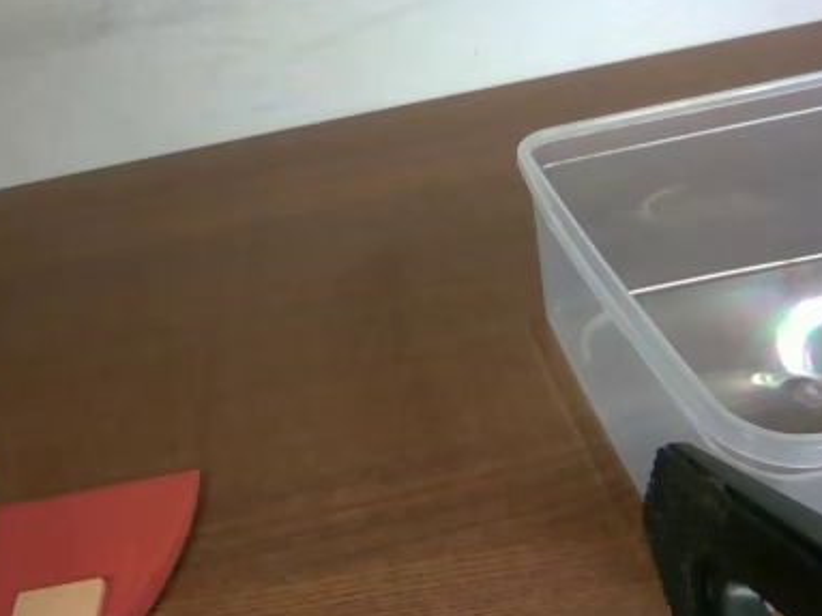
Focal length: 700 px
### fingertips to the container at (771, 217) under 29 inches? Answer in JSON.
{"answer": true}

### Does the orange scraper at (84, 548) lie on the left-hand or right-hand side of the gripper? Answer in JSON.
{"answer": "left"}

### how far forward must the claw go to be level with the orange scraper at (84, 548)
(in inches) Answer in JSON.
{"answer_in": 4.9}

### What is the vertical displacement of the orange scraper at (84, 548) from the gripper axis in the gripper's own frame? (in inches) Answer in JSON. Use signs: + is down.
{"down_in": 6.5}

